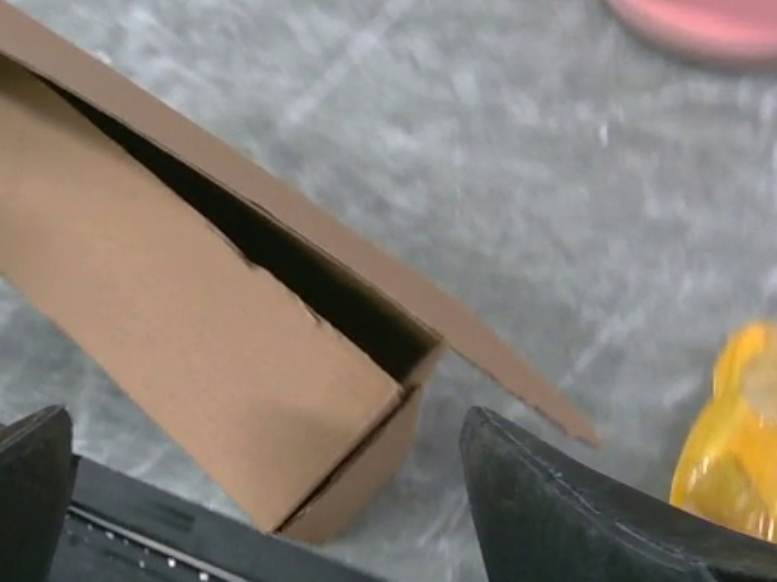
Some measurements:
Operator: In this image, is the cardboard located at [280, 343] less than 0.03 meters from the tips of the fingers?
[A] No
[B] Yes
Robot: A
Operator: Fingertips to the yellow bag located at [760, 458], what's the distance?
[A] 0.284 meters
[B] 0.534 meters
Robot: A
